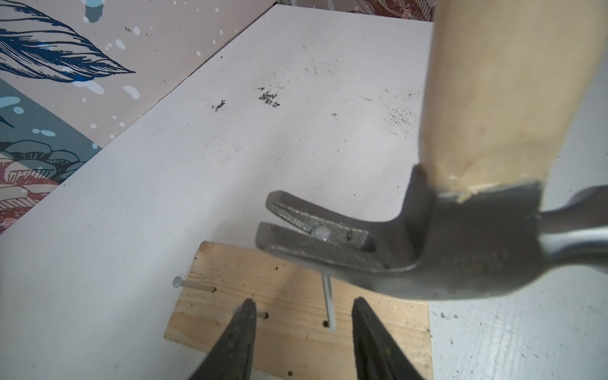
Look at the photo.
The gripper's remaining advance to be level with the wood block is 1.0 inches.
The off-center distance of the wood block from the gripper centerline is 0.1 inches left.
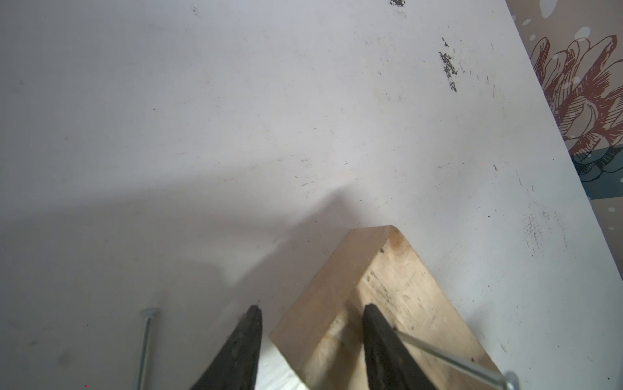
The gripper's remaining advance to be level with the block is 0.6 inches.
The off-center distance of the block from the gripper centerline is 1.2 inches right.
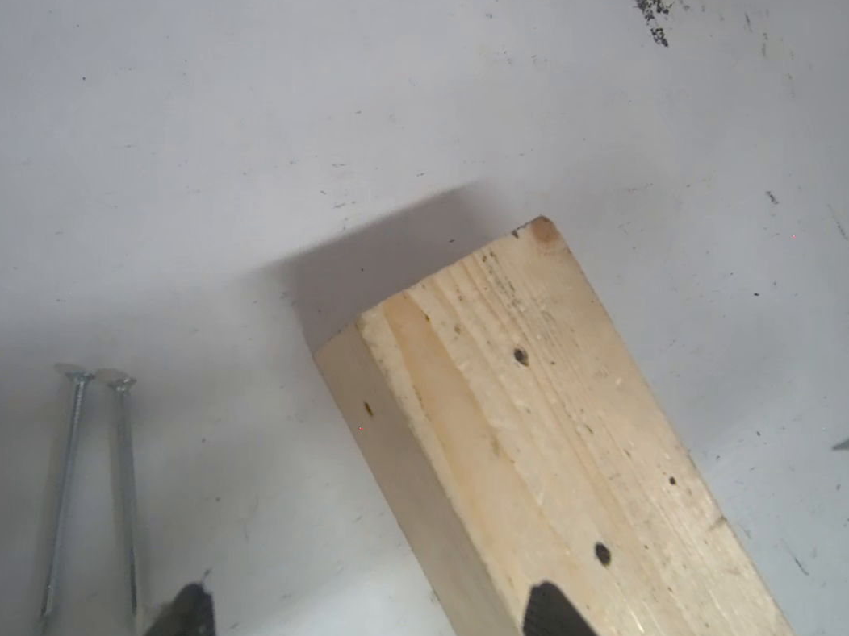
The gripper's remaining advance to be level with the thin grey steel nail at pixel <76, 377> is 2.3 inches.
The off-center distance of the thin grey steel nail at pixel <76, 377> from the gripper centerline is 3.0 inches left.
